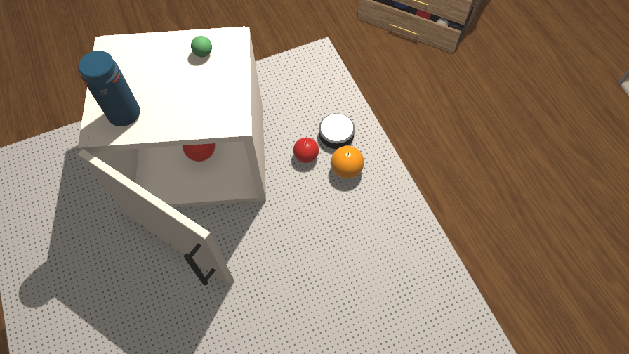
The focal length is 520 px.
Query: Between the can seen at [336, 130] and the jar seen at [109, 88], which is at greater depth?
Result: The can
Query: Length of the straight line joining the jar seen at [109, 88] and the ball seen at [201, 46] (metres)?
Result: Approximately 0.212 metres
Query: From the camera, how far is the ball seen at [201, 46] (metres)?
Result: Approximately 0.994 metres
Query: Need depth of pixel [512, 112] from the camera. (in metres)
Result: Approximately 2.374 metres
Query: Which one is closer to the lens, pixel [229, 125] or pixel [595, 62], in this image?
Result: Pixel [229, 125]
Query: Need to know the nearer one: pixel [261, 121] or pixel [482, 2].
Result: Pixel [261, 121]
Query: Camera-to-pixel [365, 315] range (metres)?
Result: Approximately 1.058 metres
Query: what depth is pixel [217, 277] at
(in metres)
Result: Approximately 1.093 metres
